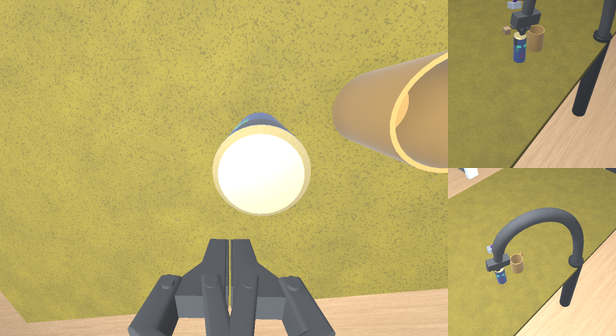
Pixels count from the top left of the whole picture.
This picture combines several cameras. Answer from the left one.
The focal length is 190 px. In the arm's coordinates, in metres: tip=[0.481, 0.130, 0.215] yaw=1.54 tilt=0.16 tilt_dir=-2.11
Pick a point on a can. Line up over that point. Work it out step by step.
Can: pixel (261, 167)
Going straight down, the gripper lands at: (247, 158)
Error right in the picture ≈ 0.014 m
Error up in the picture ≈ 0.033 m (measured in the arm's xy plane; from this camera angle, the point appears below the landing spot)
Picture right, in the arm's axes = (cos(yaw), sin(yaw)) = (cos(1.54), sin(1.54)) = (0.031, 1.000)
Picture up, in the arm's axes = (-sin(yaw), cos(yaw)) = (-1.000, 0.031)
Move = error right * picture right + error up * picture up = 0.014 * (0.031, 1.000) + 0.033 * (-1.000, 0.031) = (-0.033, 0.015) m
Goal = tip + move = (0.481, 0.130) + (-0.033, 0.015) = (0.448, 0.145) m
Distance to move = sqrt((-0.033)^2 + 0.015^2) = 0.036 m
Already lined up (within 0.02 m)? 0.036 >= 0.02, so no
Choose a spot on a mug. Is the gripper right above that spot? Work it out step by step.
Mug: pixel (417, 115)
Going straight down, the gripper lands at: (247, 158)
Error right in the picture ≈ 0.156 m
Error up in the picture ≈ 0.052 m
Picture right, in the arm's axes = (cos(yaw), sin(yaw)) = (cos(1.54), sin(1.54)) = (0.031, 1.000)
Picture up, in the arm's axes = (-sin(yaw), cos(yaw)) = (-1.000, 0.031)
Move = error right * picture right + error up * picture up = 0.156 * (0.031, 1.000) + 0.052 * (-1.000, 0.031) = (-0.047, 0.158) m
Goal = tip + move = (0.481, 0.130) + (-0.047, 0.158) = (0.434, 0.288) m
Distance to move = sqrt((-0.047)^2 + 0.158^2) = 0.165 m
Lined up (within 0.02 m)? 0.165 >= 0.02, so no
